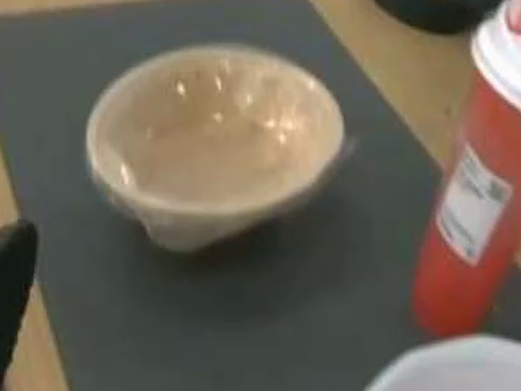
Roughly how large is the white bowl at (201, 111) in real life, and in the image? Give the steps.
True size ≈ 15.3 cm
Edges: (174, 50), (252, 225)
Apparent size = √((252 − 174)² + (225 − 50)²) = 192 px
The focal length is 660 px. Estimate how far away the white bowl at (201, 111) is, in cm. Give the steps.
Depth = focal length × true size ÷ apparent size = 660 × 15.3 ÷ 192 = 52.6 cm
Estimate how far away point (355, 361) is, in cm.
48.3
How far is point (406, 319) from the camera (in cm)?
51.8
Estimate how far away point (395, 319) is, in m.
0.516
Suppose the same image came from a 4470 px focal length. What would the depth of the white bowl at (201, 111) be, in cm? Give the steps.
Depth = focal length × true size ÷ apparent size = 4470 × 15.3 ÷ 192 = 356.2 cm
